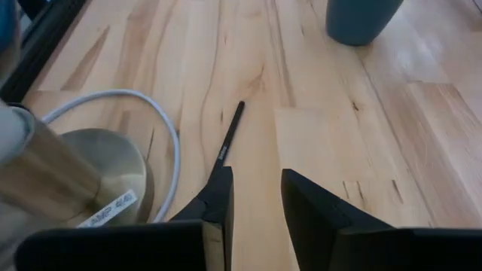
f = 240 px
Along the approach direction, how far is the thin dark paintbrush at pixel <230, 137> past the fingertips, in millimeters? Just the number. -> 87
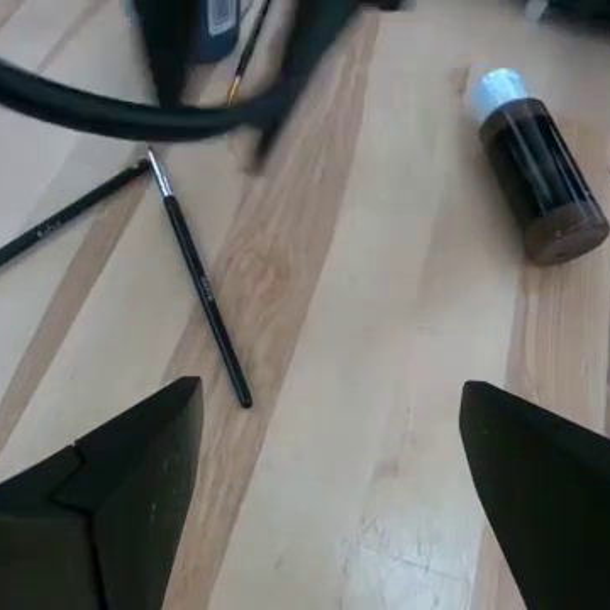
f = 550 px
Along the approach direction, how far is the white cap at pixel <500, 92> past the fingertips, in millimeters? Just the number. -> 192
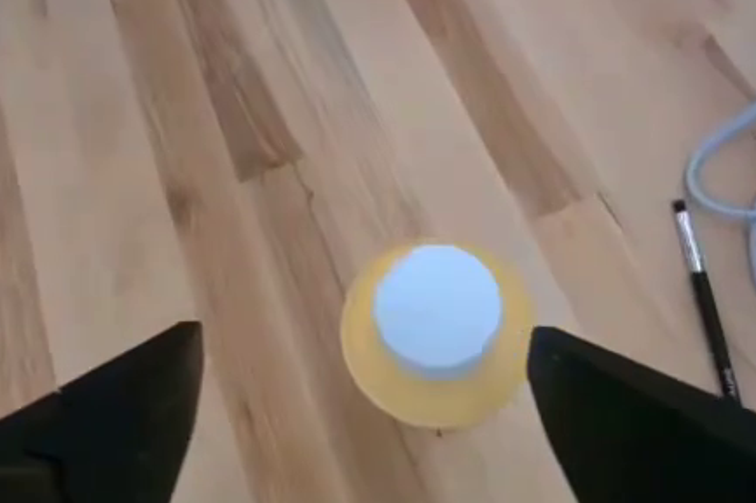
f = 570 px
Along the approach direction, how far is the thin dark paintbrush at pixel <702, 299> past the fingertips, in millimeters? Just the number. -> 138
